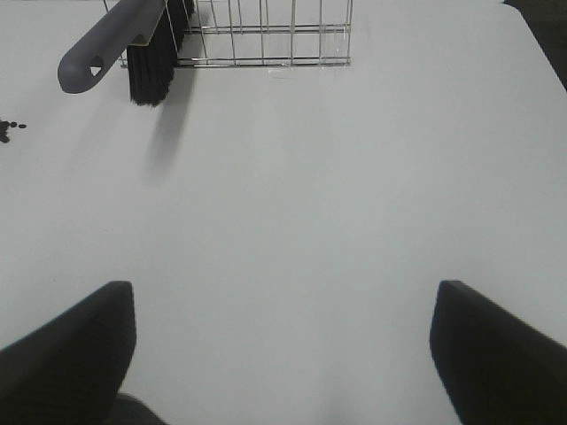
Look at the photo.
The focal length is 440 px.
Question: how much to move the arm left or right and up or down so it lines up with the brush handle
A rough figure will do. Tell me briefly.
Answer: Just 14 centimetres to the left and 8 centimetres up.

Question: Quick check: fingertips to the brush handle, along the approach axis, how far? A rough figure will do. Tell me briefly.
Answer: Around 37 centimetres to go.

